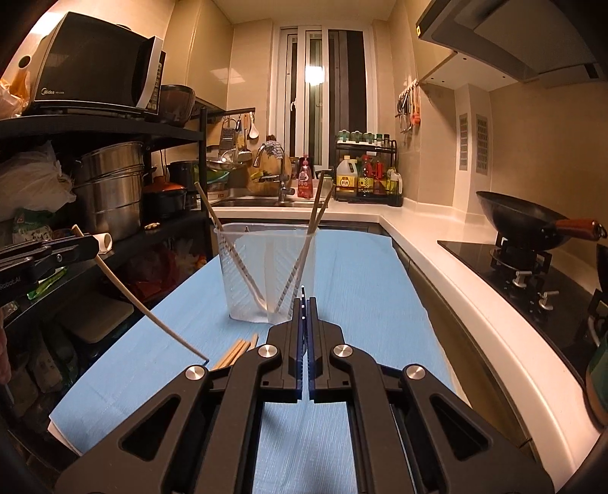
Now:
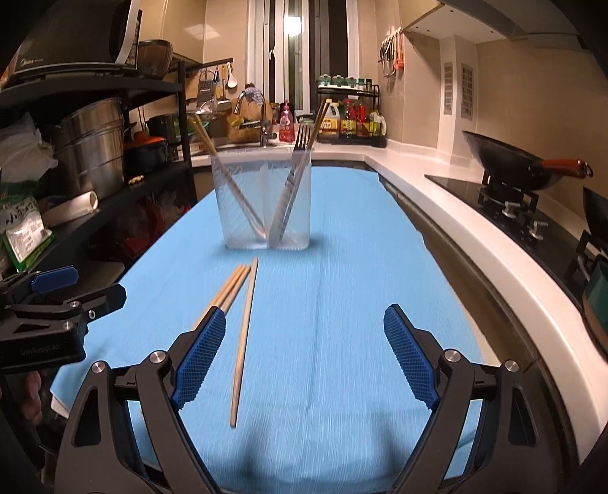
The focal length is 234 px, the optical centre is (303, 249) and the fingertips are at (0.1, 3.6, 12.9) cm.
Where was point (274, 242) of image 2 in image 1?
[275, 318]
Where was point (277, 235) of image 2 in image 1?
[277, 312]
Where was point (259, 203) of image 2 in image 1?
[262, 280]
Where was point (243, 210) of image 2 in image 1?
[246, 285]
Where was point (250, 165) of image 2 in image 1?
[255, 242]
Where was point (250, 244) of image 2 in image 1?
[253, 317]
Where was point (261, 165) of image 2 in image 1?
[266, 243]
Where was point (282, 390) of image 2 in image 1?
[262, 466]
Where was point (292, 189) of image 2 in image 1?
[295, 272]
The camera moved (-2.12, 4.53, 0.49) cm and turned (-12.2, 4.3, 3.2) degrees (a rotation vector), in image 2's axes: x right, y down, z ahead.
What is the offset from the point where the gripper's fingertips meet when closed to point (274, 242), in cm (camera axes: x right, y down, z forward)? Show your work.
Same point in image 1: (275, 318)
Lens distortion: too large to triangulate
Depth ≈ 36.7 cm
Right of the camera = (x - centre x) × depth / focal length = (274 - 303) × 36.7 / 234 = -4.5 cm
Down from the camera = (y - centre y) × depth / focal length = (242 - 249) × 36.7 / 234 = -1.1 cm
Offset = (right, down, depth) - fingertips = (-4.5, -1.1, 36.7) - (0.1, 3.6, 12.9) = (-4.6, -4.7, 23.8) cm
Between the fingers? no
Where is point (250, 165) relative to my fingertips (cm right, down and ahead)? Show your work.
Same point in image 1: (255, 242)
Lens distortion: too large to triangulate
Depth ≈ 30.4 cm
Right of the camera ≈ -7.4 cm
Down from the camera ≈ -11.6 cm
Offset = (right, down, depth) - fingertips = (-7.4, -11.6, 30.4) - (0.1, 3.6, 12.9) = (-7.5, -15.2, 17.5) cm
Between the fingers? no
